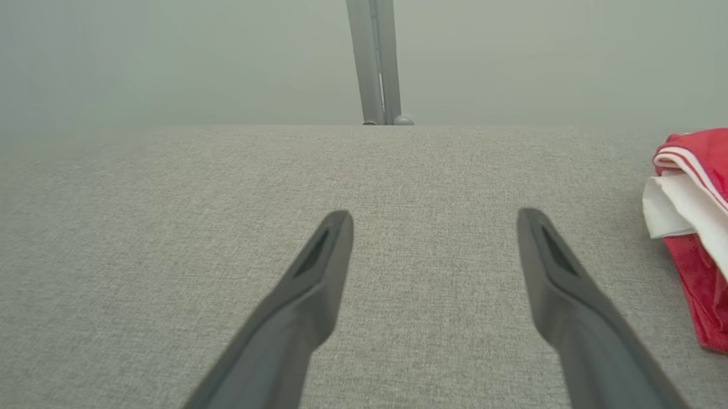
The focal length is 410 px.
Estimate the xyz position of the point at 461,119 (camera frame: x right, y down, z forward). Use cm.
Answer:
(17.2, -14.9, 70.9)

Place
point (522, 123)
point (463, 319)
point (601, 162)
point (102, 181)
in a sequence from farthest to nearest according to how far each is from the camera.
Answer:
point (522, 123) → point (102, 181) → point (601, 162) → point (463, 319)

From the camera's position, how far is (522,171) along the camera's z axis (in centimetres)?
32.3

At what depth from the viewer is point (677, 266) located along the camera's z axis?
21.3cm

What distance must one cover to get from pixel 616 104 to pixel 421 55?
13.19 inches

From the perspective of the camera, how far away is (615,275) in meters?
0.226

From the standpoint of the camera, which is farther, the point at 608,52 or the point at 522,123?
the point at 522,123

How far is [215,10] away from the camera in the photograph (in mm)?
684

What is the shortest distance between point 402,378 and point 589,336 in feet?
0.472

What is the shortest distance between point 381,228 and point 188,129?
11.44 inches

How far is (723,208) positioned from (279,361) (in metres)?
0.232

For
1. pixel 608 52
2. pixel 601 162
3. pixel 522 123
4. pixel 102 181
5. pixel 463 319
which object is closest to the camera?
pixel 463 319

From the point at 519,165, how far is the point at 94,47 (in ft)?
2.585

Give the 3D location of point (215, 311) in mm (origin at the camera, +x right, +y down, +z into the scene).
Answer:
(-83, 60, 247)

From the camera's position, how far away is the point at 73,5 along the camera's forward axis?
2.400ft

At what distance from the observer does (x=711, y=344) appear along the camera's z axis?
180 mm

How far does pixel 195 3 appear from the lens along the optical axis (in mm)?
685

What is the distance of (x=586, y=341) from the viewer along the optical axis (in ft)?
0.226

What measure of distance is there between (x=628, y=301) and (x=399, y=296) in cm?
12.7

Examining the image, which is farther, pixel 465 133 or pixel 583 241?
pixel 465 133

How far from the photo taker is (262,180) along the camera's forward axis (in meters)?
0.354

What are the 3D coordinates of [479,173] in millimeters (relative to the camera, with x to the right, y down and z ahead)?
(95, -25, 327)
